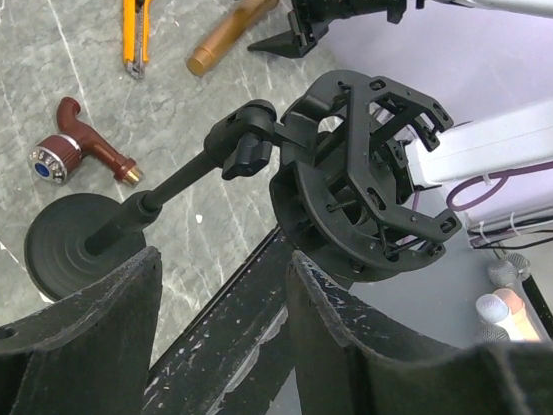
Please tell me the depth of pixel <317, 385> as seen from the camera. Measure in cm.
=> 8.8
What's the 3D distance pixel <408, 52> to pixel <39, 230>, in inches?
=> 24.4
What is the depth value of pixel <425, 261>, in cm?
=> 20.2
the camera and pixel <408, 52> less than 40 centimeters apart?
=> nope
